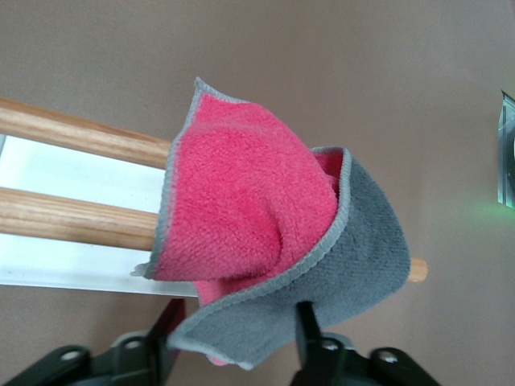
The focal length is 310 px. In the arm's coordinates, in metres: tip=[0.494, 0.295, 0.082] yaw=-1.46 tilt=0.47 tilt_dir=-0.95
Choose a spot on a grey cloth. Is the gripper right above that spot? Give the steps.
Grey cloth: at (358, 264)
Where the gripper would land: (240, 314)
Offset right in the picture ~ 0.038 m
Offset up in the picture ~ 0.027 m
Picture right, in the arm's axes = (cos(yaw), sin(yaw)) = (cos(-1.46), sin(-1.46)) = (0.111, -0.994)
Picture up, in the arm's axes = (-sin(yaw), cos(yaw)) = (0.994, 0.111)
Move = offset right * picture right + offset up * picture up = 0.038 * (0.111, -0.994) + 0.027 * (0.994, 0.111) = (0.031, -0.035) m
Target = tip + move = (0.494, 0.295) + (0.031, -0.035) = (0.525, 0.260) m
Length of the move = sqrt(0.031**2 + (-0.035)**2) = 0.047 m
Lined up (within 0.02 m)? 0.047 >= 0.02, so no
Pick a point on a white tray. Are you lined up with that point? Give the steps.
White tray: at (33, 166)
Where the gripper would land: (240, 314)
Offset right in the picture ~ -0.117 m
Offset up in the picture ~ 0.091 m
Picture right, in the arm's axes = (cos(yaw), sin(yaw)) = (cos(-1.46), sin(-1.46)) = (0.111, -0.994)
Picture up, in the arm's axes = (-sin(yaw), cos(yaw)) = (0.994, 0.111)
Move = offset right * picture right + offset up * picture up = -0.117 * (0.111, -0.994) + 0.091 * (0.994, 0.111) = (0.077, 0.126) m
Target = tip + move = (0.494, 0.295) + (0.077, 0.126) = (0.571, 0.421) m
Length of the move = sqrt(0.077**2 + 0.126**2) = 0.148 m
Lined up (within 0.02 m)? 0.148 >= 0.02, so no
